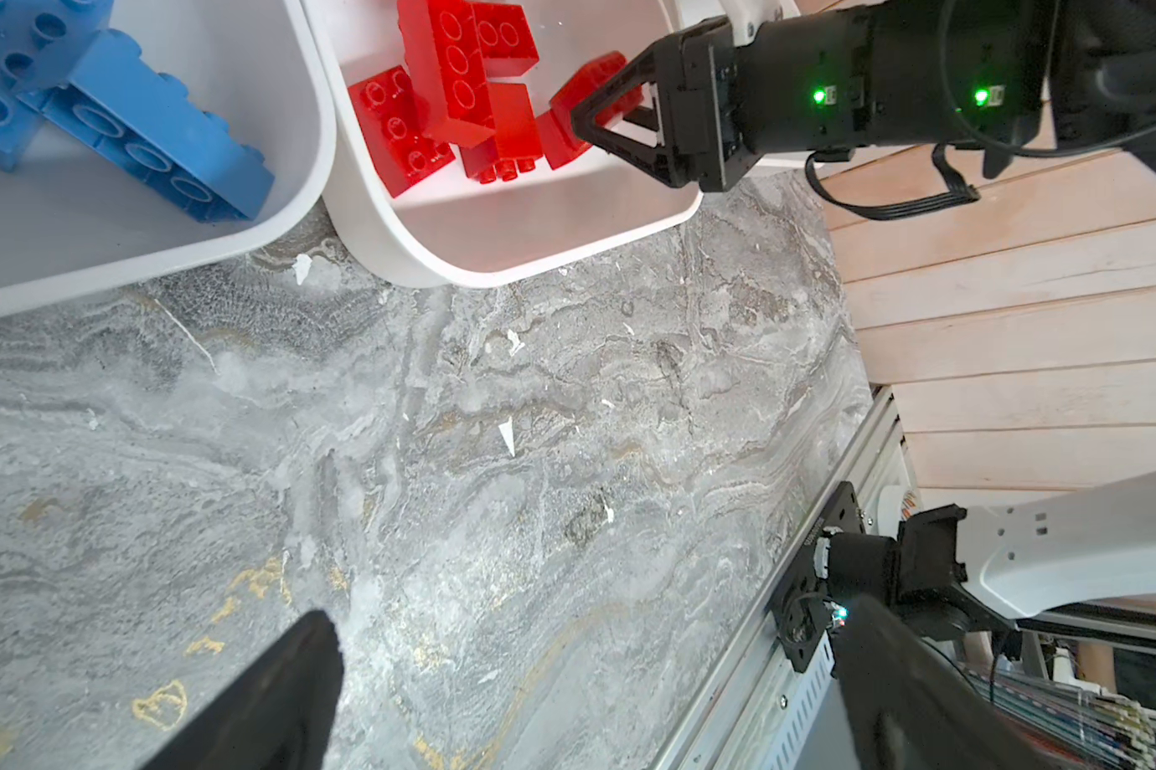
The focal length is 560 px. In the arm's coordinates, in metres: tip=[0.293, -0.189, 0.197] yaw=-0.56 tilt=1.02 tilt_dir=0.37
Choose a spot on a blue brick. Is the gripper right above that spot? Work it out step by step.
Blue brick: pixel (10, 2)
Where the gripper would land: (267, 548)
Gap right in the picture ~ -0.103 m
Gap up in the picture ~ 0.157 m
Picture right, in the arm's axes = (cos(yaw), sin(yaw)) = (cos(-0.56), sin(-0.56)) = (0.847, -0.531)
Picture up, in the arm's axes = (-sin(yaw), cos(yaw)) = (0.531, 0.847)
Move = gap right * picture right + gap up * picture up = -0.103 * (0.847, -0.531) + 0.157 * (0.531, 0.847) = (-0.004, 0.188) m
Goal = tip + move = (0.293, -0.189) + (-0.004, 0.188) = (0.289, -0.001) m
Distance to move = sqrt((-0.004)**2 + 0.188**2) = 0.188 m
Lined up (within 0.02 m)? 0.188 >= 0.02, so no
